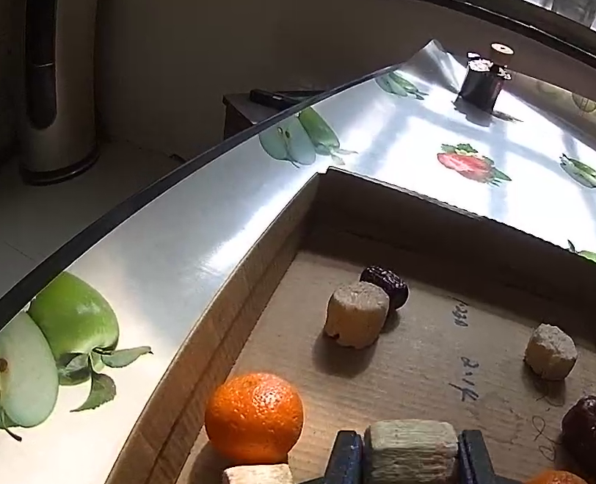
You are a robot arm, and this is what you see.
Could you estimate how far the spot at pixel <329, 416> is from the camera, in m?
Roughly 0.173 m.
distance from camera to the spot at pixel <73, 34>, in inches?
Roughly 56.9 in.
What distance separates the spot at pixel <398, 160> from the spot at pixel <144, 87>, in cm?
Roughly 160.5 cm.
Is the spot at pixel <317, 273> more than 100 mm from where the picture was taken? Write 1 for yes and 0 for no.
1
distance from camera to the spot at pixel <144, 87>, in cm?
Roughly 170.1 cm.
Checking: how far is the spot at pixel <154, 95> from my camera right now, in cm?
Roughly 170.6 cm.
